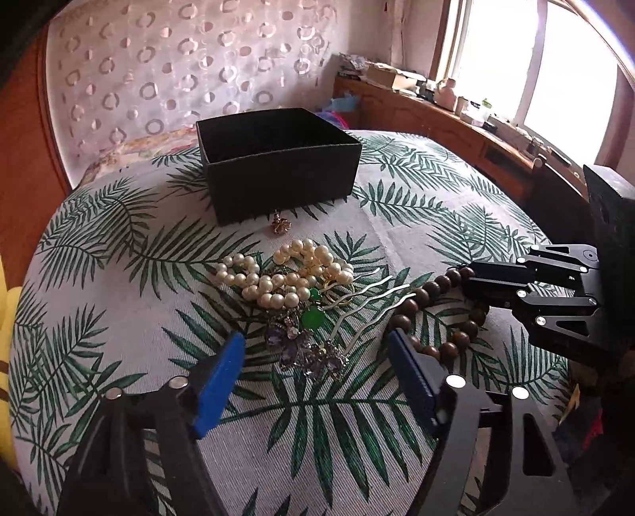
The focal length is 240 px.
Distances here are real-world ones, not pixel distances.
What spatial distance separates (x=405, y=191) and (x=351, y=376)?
21.1 centimetres

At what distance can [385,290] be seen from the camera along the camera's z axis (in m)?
0.161

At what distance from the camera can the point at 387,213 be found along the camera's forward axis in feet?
0.713

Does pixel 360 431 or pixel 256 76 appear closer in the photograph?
pixel 360 431

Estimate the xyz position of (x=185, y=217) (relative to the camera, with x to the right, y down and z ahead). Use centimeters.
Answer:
(-11.5, -4.6, 18.8)

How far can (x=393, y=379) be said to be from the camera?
0.403ft

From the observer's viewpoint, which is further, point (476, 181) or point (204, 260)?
point (476, 181)

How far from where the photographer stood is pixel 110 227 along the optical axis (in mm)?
172

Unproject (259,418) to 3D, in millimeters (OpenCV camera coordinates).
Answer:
(-29, 73, 103)

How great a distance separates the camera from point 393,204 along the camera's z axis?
230 mm

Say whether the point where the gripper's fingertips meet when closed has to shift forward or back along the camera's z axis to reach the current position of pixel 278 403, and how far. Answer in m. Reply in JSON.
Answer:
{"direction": "back", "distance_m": 0.021}

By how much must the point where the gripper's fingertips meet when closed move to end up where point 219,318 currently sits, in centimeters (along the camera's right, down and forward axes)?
(-5.8, -0.6, 0.5)

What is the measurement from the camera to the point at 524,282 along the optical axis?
140mm

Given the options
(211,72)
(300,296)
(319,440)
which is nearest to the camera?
(319,440)

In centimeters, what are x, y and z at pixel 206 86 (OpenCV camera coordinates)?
(-85.3, -142.1, 134.8)

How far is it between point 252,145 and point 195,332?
0.711ft

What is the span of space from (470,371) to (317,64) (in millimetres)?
2322

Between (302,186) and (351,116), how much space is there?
73.24 inches

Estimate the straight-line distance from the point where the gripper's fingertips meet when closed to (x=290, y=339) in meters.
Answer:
0.019

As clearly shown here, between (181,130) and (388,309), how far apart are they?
1.444 m

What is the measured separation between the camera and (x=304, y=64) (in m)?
1.505

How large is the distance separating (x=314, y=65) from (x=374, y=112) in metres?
0.724

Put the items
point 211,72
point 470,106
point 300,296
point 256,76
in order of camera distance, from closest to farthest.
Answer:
1. point 300,296
2. point 470,106
3. point 211,72
4. point 256,76

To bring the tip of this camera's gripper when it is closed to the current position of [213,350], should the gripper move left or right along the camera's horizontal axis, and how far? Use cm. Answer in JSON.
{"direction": "left", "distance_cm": 5.7}

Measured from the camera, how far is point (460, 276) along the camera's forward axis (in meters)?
0.164

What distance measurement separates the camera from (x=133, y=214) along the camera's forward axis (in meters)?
0.185
